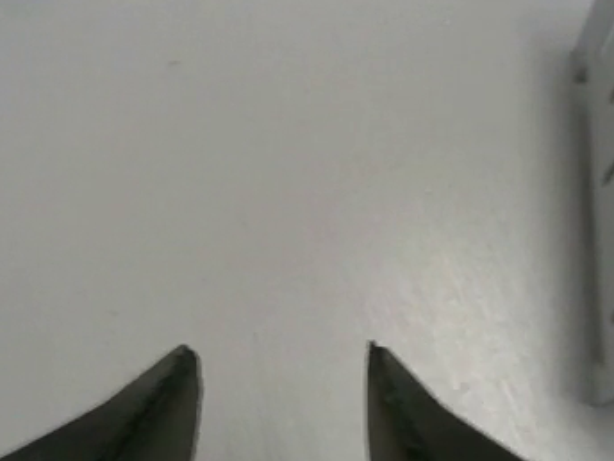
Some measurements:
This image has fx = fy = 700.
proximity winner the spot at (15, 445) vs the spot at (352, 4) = spot at (15, 445)
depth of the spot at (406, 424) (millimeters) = 98
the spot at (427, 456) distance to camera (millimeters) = 86
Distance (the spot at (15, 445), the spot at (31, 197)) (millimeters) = 131
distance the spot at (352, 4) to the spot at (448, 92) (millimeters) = 77
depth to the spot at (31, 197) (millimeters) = 378
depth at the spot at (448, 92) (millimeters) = 373
